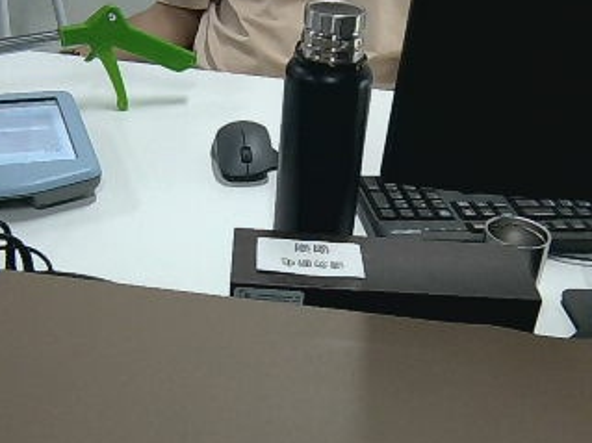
In this image, the depth of the spot at (474, 12) is roughly 55.5 cm.
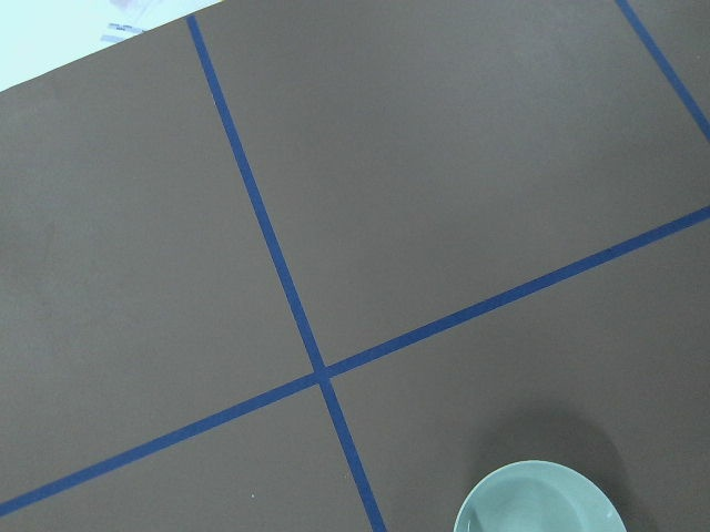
In this image, the depth of the spot at (672, 207) is roughly 45.6 cm.
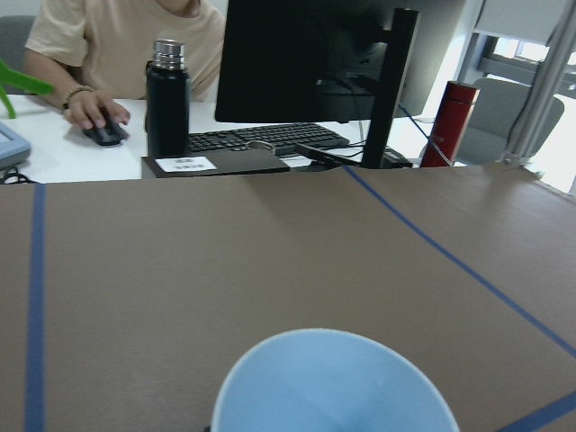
In this image, the depth of the spot at (305, 175) is roughly 58.9 cm.
